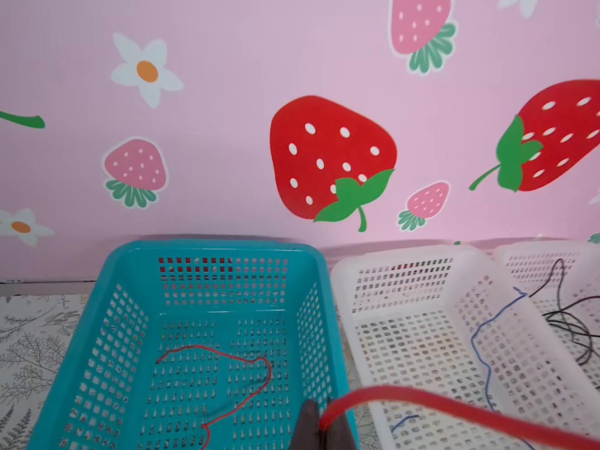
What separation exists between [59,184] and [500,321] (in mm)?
597

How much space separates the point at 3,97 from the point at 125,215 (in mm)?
154

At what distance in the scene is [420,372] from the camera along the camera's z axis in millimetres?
411

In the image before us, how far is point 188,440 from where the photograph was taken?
337 millimetres

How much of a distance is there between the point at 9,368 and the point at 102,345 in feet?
0.496

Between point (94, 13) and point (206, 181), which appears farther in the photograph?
point (206, 181)

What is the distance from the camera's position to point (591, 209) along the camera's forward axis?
0.517 m

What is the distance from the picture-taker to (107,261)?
0.370 metres

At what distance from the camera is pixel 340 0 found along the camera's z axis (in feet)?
0.970

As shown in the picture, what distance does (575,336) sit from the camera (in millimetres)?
486

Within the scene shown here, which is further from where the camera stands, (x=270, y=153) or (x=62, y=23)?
(x=270, y=153)

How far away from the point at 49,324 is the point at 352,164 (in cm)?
44.4

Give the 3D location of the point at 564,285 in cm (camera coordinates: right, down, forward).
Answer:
(51.6, 11.0, 54.3)

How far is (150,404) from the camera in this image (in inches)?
14.10

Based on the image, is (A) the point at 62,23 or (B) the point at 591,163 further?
(B) the point at 591,163

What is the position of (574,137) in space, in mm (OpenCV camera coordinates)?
(402, -119, 418)

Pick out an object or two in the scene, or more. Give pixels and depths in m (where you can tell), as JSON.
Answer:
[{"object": "teal basket", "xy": [127, 295], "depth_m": 0.382}, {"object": "red cable", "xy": [513, 422]}]

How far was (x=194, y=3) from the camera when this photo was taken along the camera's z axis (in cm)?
28.9
